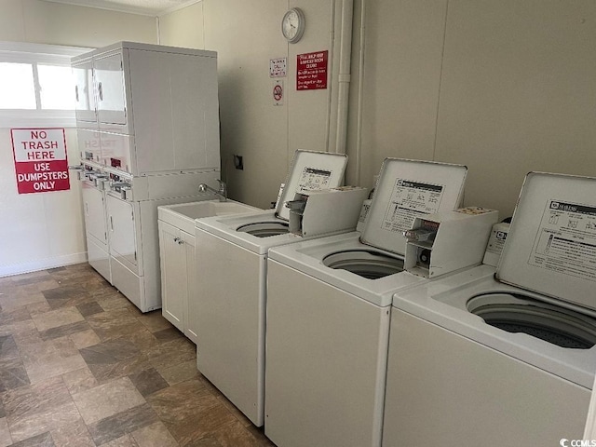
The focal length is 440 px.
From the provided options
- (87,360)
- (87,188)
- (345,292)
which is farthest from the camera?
(87,188)

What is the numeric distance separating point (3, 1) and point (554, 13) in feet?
13.6

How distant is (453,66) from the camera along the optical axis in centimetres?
209

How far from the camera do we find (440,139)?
219 cm

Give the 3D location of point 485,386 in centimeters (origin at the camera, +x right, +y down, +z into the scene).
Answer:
(51, 44, 119)

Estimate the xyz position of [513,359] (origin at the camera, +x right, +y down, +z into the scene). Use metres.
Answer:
(0.55, 0.35, 1.12)

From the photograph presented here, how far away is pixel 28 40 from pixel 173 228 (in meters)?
2.41

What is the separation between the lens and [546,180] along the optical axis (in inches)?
65.5

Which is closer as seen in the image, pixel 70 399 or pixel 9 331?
pixel 70 399

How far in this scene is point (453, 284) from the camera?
157 cm

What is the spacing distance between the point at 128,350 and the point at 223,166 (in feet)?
5.76

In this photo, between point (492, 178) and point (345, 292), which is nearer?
point (345, 292)

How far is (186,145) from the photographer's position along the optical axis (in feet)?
10.8

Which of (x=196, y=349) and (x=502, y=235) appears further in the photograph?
(x=196, y=349)

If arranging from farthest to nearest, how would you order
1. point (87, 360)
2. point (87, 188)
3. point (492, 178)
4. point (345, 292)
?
point (87, 188) > point (87, 360) > point (492, 178) > point (345, 292)

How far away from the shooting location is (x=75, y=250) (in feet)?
14.6

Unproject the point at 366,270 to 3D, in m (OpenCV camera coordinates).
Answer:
(0.33, 0.22, 2.10)

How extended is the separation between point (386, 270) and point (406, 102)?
91cm

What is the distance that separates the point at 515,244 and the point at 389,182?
68cm

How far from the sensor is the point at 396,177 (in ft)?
7.10

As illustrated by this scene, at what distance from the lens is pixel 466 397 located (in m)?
1.24

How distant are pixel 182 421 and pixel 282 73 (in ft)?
7.48

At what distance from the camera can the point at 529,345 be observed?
44.2 inches
